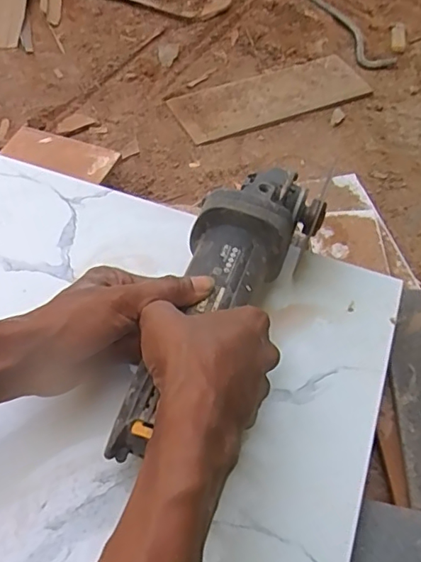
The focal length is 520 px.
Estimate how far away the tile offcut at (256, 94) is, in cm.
74.7
